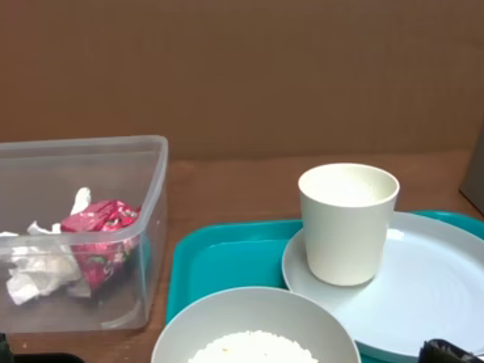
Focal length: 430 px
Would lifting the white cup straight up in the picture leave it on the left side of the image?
No.
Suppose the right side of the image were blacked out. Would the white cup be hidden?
Yes.
